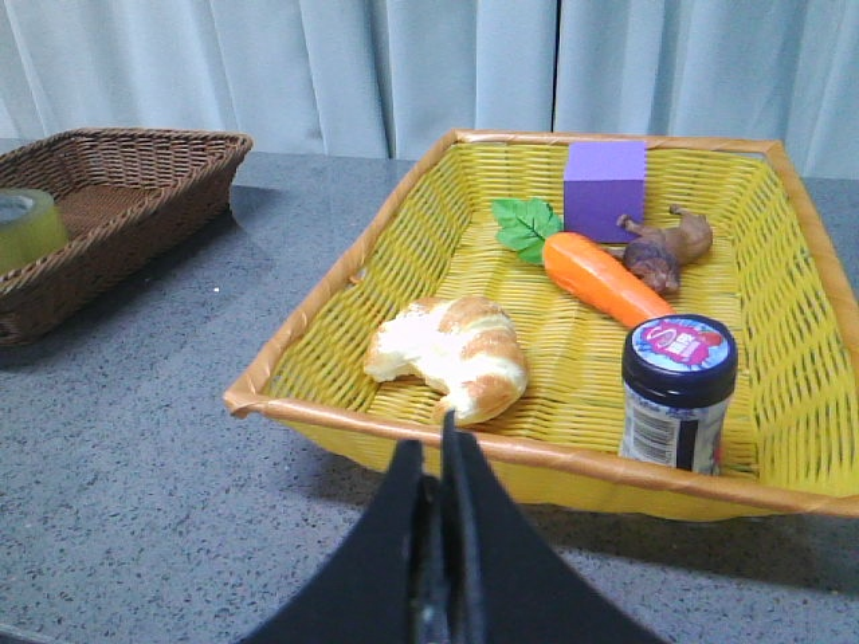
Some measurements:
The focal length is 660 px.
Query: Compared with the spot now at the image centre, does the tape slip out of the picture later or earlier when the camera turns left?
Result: later
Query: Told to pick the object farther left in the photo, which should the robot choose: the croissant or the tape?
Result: the tape
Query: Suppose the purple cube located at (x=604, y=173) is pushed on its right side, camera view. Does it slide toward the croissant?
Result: yes
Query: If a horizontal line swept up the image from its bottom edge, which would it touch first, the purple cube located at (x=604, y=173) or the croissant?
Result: the croissant
